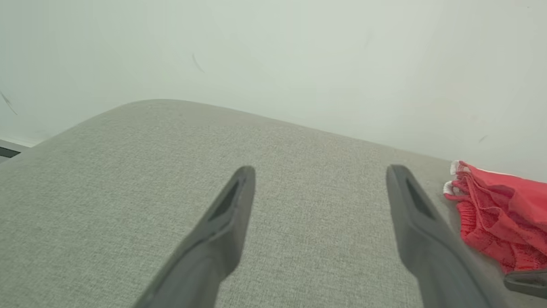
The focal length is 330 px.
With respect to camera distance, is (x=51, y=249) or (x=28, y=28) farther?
(x=28, y=28)

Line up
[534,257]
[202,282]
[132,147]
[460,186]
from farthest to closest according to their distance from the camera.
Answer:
1. [132,147]
2. [460,186]
3. [534,257]
4. [202,282]

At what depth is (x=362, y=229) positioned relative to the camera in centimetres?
28.7

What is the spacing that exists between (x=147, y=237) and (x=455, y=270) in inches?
9.73

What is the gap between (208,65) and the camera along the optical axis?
66.9cm

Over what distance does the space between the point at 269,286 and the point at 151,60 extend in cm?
59.2

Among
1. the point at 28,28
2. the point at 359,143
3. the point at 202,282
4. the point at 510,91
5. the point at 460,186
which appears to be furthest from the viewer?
the point at 28,28

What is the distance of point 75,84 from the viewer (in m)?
0.763

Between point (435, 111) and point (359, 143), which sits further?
point (435, 111)

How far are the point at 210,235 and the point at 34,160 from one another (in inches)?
14.38

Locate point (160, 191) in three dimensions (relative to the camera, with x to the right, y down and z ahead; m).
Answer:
(-0.104, 0.035, 0.317)

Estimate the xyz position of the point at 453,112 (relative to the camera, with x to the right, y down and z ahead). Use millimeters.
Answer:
(343, -81, 584)

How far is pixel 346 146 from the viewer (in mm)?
445

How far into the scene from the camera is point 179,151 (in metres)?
0.382

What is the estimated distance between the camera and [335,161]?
398 mm

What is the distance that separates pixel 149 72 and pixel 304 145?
0.432 metres

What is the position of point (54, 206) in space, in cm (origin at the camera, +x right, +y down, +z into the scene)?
(-18.4, 4.4, 29.4)

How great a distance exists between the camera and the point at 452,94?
0.572 meters

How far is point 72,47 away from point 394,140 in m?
0.691

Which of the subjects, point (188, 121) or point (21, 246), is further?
point (188, 121)

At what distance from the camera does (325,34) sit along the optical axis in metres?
0.591

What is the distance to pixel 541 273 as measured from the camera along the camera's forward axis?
20.3 cm

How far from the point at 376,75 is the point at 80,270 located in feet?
1.753
